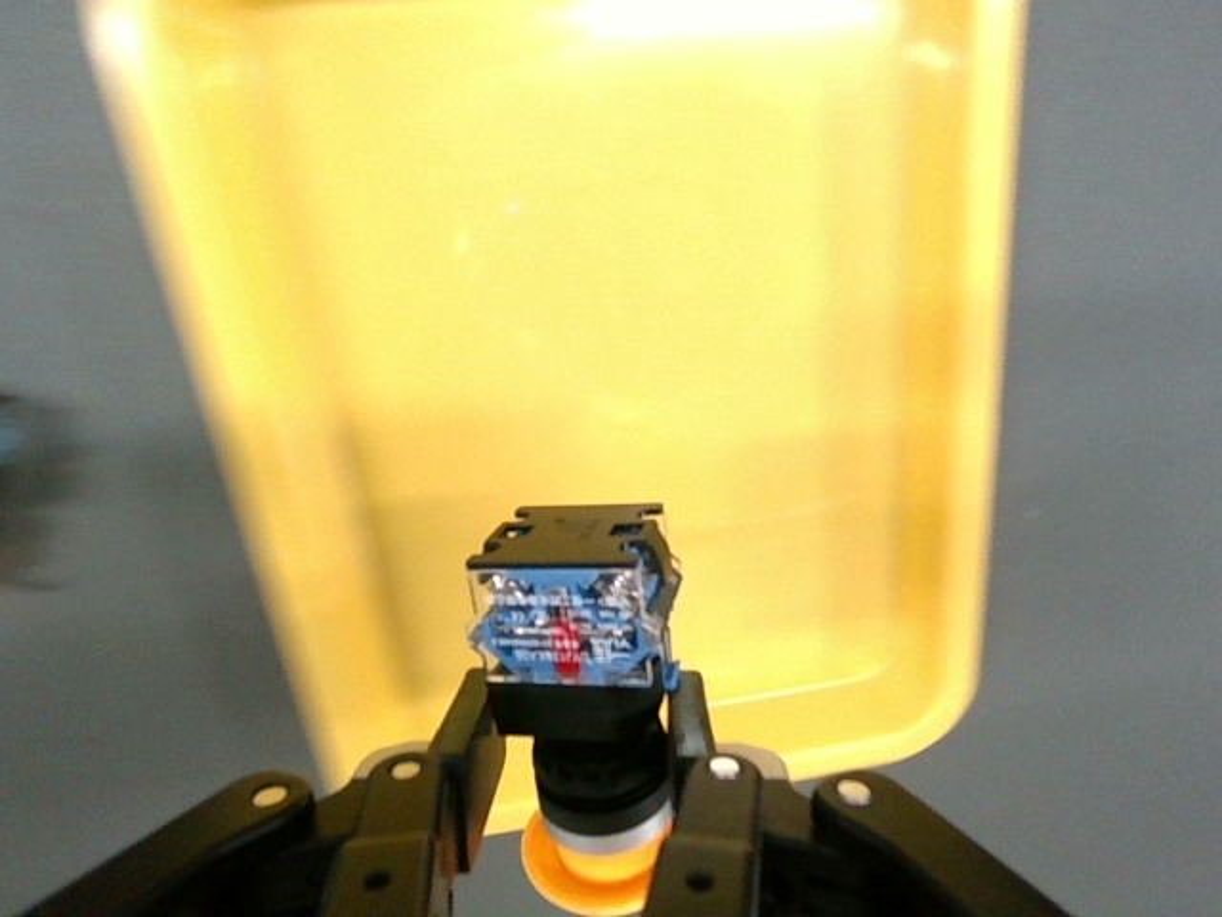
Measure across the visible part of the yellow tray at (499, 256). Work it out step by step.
Real span: about 29.3 cm
Opposite edges: (199, 391), (997, 391)
Span in pixels = 997 - 199 = 798 px
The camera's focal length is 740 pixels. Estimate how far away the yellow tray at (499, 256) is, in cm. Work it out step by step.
Depth = focal length * real span / span in pixels = 740 * 29.3 / 798 = 27.2 cm
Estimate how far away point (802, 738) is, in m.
0.323
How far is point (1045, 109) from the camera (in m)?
0.265
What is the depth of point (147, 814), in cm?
32.2
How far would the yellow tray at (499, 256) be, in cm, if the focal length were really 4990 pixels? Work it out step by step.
Depth = focal length * real span / span in pixels = 4990 * 29.3 / 798 = 183.2 cm
